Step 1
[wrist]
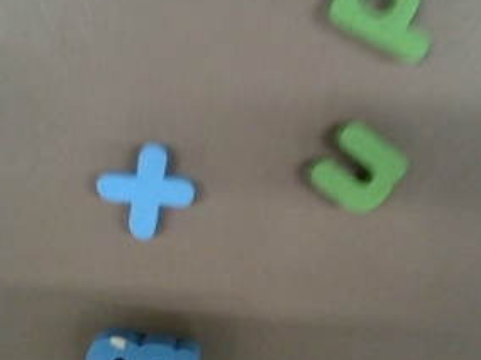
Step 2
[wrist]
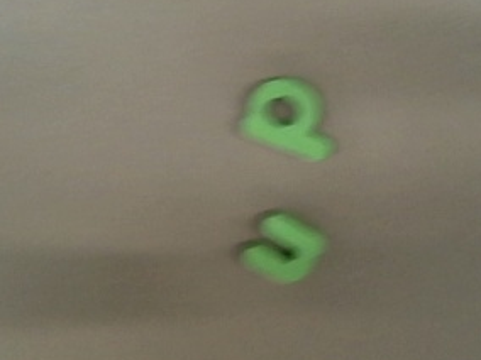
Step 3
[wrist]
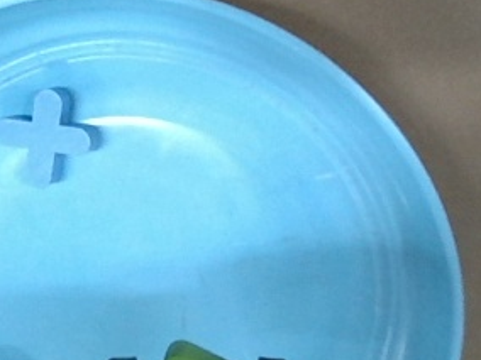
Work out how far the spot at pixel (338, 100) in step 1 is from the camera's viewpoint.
It's roughly 20.7 cm from the lens.
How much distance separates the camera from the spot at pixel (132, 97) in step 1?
Close to 20.5 cm.
